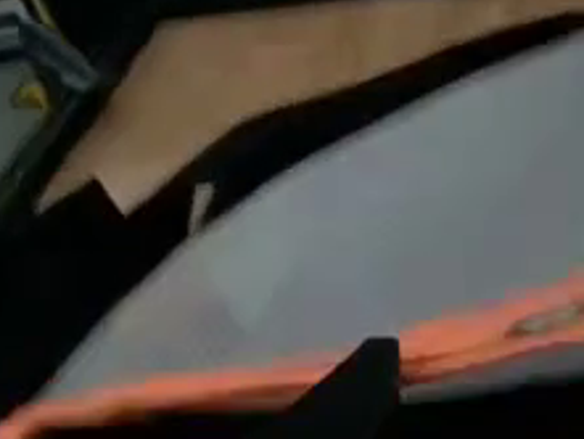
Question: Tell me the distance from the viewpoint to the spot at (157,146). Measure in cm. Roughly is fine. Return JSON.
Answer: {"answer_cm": 53}

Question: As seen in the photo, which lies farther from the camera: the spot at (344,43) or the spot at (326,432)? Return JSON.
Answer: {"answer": "spot at (344,43)"}

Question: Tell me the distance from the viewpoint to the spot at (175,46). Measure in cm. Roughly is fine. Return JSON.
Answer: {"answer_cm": 63}

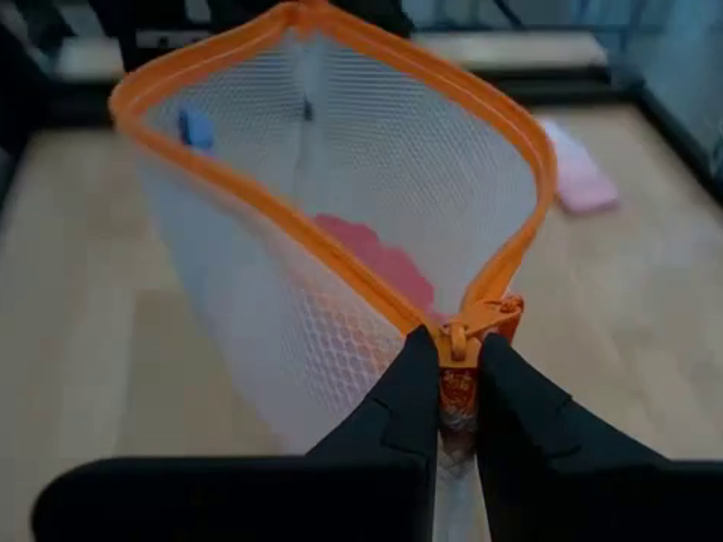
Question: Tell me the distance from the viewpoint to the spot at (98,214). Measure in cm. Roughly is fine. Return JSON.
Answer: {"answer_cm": 47}

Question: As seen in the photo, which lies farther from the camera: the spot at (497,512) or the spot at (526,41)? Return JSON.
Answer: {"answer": "spot at (526,41)"}

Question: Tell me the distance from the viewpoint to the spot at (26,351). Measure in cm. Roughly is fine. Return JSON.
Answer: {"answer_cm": 38}

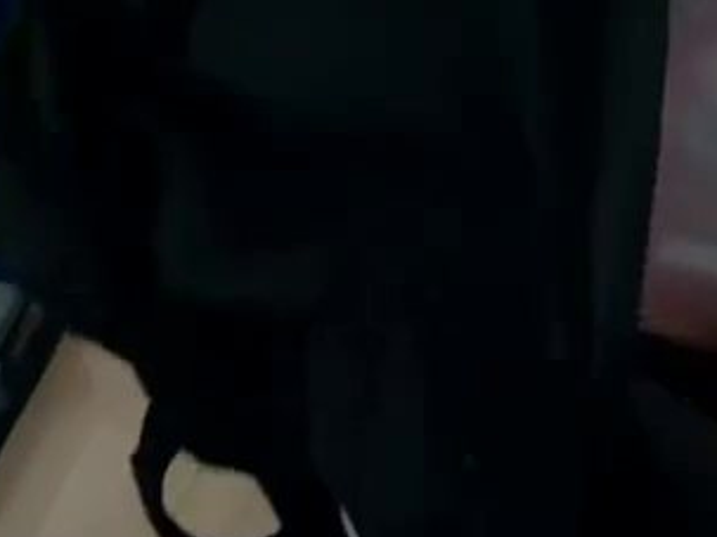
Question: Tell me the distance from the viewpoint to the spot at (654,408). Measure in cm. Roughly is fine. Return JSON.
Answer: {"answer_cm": 8}

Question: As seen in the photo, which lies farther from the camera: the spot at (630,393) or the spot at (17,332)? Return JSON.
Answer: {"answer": "spot at (17,332)"}

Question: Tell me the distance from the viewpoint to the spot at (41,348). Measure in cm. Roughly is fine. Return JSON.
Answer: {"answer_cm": 41}

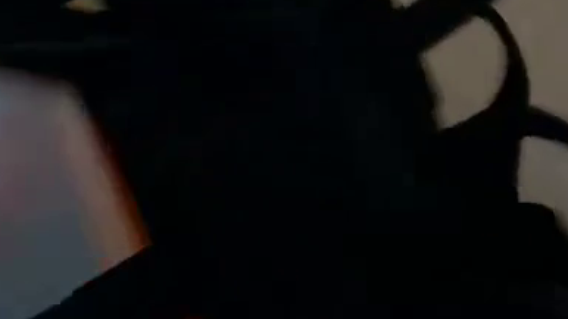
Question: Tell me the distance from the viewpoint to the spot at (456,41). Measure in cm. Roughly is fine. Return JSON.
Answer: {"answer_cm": 22}

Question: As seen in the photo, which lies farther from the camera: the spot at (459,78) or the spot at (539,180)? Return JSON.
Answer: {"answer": "spot at (459,78)"}

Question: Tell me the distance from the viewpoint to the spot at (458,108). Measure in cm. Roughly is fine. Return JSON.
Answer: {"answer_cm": 21}

